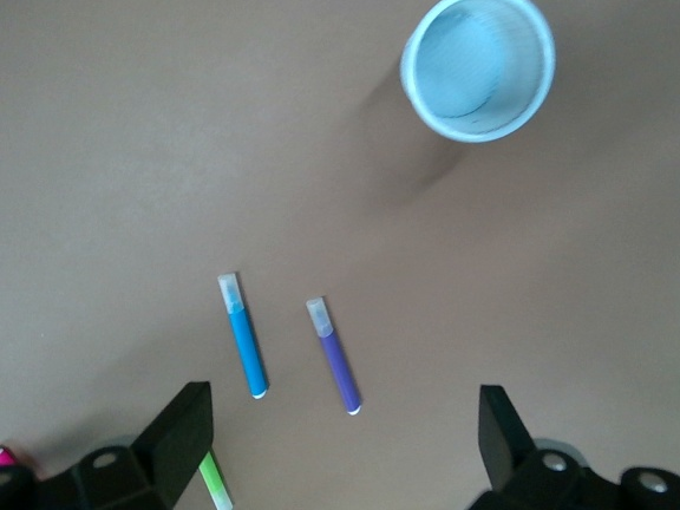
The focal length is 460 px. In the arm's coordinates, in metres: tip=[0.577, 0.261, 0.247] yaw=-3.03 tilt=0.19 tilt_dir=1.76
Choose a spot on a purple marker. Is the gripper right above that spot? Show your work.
Purple marker: at (315, 306)
Going straight down, the gripper lands at: (360, 211)
Offset right in the picture ≈ -0.044 m
Offset up in the picture ≈ -0.089 m
Picture right, in the arm's axes = (cos(yaw), sin(yaw)) = (cos(-3.03), sin(-3.03)) = (-0.994, -0.111)
Picture up, in the arm's axes = (-sin(yaw), cos(yaw)) = (0.111, -0.994)
Move = offset right × picture right + offset up × picture up = -0.044 × (-0.994, -0.111) + (-0.089) × (0.111, -0.994) = (0.034, 0.093) m
Target = tip + move = (0.577, 0.261) + (0.034, 0.093) = (0.611, 0.354) m
Length of the move = √(0.034² + 0.093²) = 0.099 m
Lined up (within 0.02 m)? 0.099 ≥ 0.02, so no
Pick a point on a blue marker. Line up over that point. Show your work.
Blue marker: at (229, 285)
Going straight down, the gripper lands at: (360, 211)
Offset right in the picture ≈ -0.121 m
Offset up in the picture ≈ -0.065 m
Picture right, in the arm's axes = (cos(yaw), sin(yaw)) = (cos(-3.03), sin(-3.03)) = (-0.994, -0.111)
Picture up, in the arm's axes = (-sin(yaw), cos(yaw)) = (0.111, -0.994)
Move = offset right × picture right + offset up × picture up = -0.121 × (-0.994, -0.111) + (-0.065) × (0.111, -0.994) = (0.113, 0.078) m
Target = tip + move = (0.577, 0.261) + (0.113, 0.078) = (0.690, 0.339) m
Length of the move = √(0.113² + 0.078²) = 0.137 m
Lined up before the move (within 0.02 m)? 0.137 ≥ 0.02, so no
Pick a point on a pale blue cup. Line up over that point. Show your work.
Pale blue cup: at (478, 58)
Going straight down, the gripper lands at: (360, 211)
Offset right in the picture ≈ 0.097 m
Offset up in the picture ≈ 0.126 m
Picture right, in the arm's axes = (cos(yaw), sin(yaw)) = (cos(-3.03), sin(-3.03)) = (-0.994, -0.111)
Picture up, in the arm's axes = (-sin(yaw), cos(yaw)) = (0.111, -0.994)
Move = offset right × picture right + offset up × picture up = 0.097 × (-0.994, -0.111) + 0.126 × (0.111, -0.994) = (-0.082, -0.136) m
Target = tip + move = (0.577, 0.261) + (-0.082, -0.136) = (0.495, 0.125) m
Length of the move = √((-0.082)² + (-0.136)²) = 0.159 m
Lined up before the move (within 0.02 m)? 0.159 ≥ 0.02, so no
